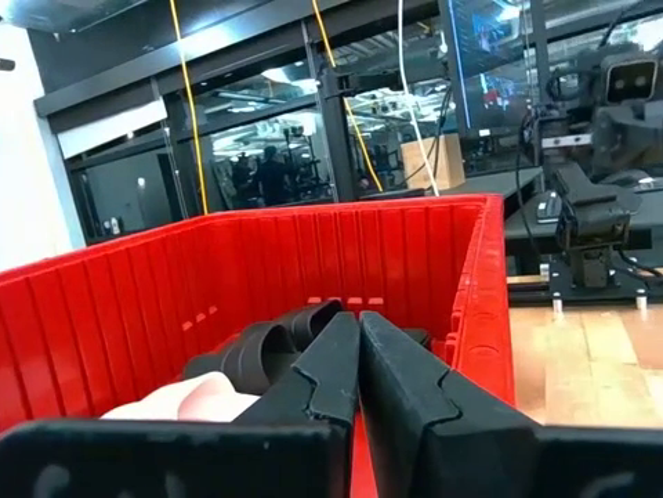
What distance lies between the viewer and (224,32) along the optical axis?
4.081 meters

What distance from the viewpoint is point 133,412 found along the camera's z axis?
1.454 ft

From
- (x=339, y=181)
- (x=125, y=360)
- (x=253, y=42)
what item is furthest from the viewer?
(x=253, y=42)

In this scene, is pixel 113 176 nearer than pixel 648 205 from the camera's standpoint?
No

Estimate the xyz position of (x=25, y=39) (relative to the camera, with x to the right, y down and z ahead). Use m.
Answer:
(-3.229, -2.208, 4.585)

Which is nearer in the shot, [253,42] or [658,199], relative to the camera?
[658,199]

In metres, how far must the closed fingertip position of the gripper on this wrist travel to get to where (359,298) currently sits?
0.548

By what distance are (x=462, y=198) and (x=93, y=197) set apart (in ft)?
18.386

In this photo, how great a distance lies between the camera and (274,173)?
4696mm

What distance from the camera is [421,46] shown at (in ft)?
12.275

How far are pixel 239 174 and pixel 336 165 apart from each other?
3.671 metres

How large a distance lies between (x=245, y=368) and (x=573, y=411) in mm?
345

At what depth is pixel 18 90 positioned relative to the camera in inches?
177.75

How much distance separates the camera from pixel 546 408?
461 mm

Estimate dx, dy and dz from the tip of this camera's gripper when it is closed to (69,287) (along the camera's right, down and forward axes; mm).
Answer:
(-271, 18, 330)

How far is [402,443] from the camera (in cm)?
6.8

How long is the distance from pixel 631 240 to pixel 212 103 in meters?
4.450

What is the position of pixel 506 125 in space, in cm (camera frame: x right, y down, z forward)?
(44.0, -31.2, 114.4)

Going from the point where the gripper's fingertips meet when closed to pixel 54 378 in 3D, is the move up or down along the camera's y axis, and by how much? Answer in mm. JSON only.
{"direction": "down", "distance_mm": 106}

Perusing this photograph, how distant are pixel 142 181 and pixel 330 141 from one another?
432.5 cm

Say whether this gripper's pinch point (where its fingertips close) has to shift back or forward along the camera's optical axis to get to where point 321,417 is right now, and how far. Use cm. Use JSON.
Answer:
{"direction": "back", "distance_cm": 5.2}

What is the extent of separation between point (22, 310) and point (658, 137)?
61.4cm

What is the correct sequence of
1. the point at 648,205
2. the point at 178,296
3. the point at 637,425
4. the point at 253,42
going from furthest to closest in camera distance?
the point at 253,42 → the point at 648,205 → the point at 178,296 → the point at 637,425

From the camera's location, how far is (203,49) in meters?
4.187

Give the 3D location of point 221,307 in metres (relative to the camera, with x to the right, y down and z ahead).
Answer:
(-0.161, 0.086, 0.650)

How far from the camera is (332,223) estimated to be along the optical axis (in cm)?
65.0

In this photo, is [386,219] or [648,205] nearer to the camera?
[386,219]
